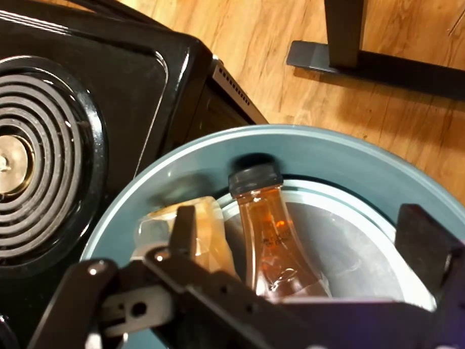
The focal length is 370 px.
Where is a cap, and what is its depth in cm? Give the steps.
Location: (255, 180)
Edge pixels: (229, 186), (279, 172)
Size in the image = sqrt((279 - 229)^2 + (186 - 172)^2) = 52 px
True size ≈ 3.9 cm
Depth = focal length * true size / size in the image = 370 * 3.9 / 52 = 27.8 cm
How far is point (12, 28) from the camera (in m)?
0.409
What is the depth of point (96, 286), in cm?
9.9
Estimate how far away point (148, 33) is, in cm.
35.5
